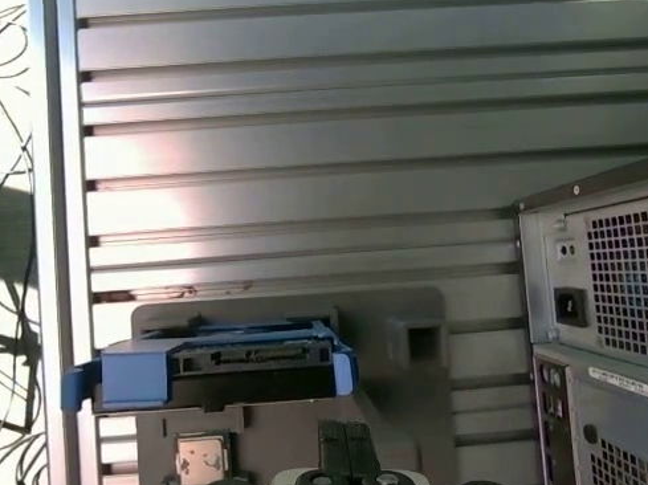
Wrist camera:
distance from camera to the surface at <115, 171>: 37.0 cm
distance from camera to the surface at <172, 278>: 36.9 cm
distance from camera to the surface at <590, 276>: 31.7 cm
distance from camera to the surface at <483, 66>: 38.9 cm
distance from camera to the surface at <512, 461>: 37.3 cm
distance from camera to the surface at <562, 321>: 34.7 cm
